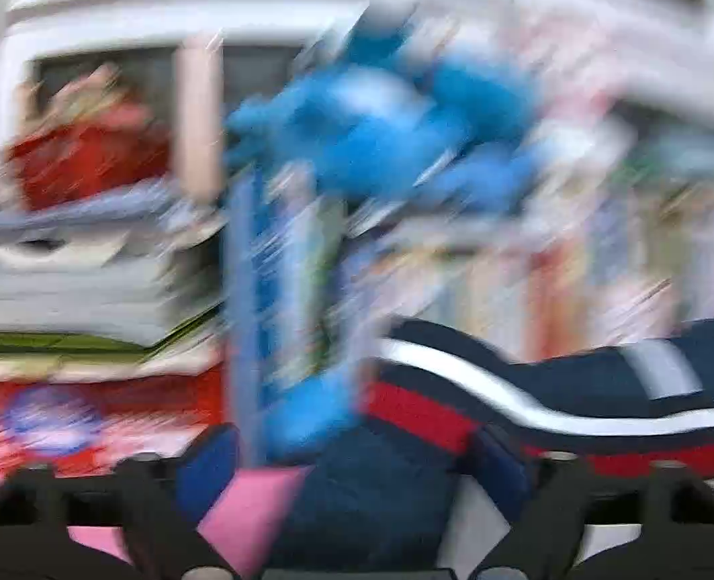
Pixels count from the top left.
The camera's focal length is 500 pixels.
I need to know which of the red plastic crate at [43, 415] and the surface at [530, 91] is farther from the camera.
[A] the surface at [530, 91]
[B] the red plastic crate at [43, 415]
A
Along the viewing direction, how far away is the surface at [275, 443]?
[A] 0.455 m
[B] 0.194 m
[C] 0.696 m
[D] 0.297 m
A
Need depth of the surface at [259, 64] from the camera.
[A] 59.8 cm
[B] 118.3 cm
A
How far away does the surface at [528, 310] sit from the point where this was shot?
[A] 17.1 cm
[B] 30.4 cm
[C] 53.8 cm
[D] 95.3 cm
C
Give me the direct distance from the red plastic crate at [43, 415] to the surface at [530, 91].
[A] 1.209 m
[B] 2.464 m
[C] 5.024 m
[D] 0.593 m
D
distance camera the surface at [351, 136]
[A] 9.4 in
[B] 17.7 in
B
